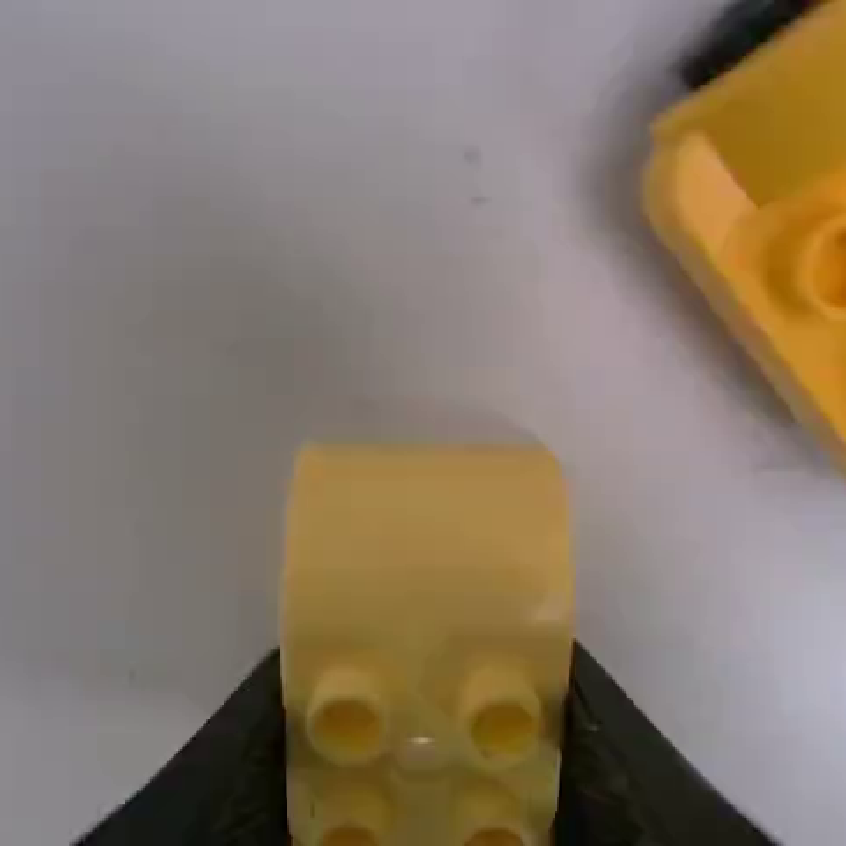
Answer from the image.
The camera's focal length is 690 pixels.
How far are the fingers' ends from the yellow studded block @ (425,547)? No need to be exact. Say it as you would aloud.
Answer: Three centimetres
